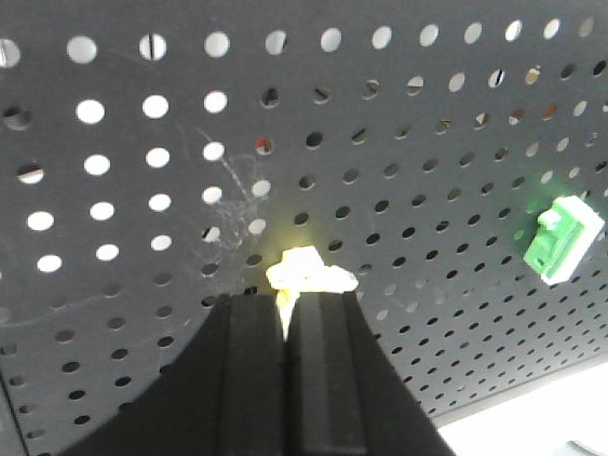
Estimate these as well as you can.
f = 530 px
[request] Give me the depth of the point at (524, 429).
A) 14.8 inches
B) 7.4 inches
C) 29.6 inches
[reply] A
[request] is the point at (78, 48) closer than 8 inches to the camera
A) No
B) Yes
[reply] B
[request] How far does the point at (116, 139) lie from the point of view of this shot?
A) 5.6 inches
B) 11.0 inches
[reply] A
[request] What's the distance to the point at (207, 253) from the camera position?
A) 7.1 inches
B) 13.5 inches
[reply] A
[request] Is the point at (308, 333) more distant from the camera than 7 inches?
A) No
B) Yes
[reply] A
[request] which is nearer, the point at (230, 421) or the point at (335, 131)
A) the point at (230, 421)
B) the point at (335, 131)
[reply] A
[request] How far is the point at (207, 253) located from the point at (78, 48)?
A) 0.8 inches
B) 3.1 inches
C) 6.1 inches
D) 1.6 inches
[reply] B
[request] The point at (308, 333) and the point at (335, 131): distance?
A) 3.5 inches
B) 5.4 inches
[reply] A
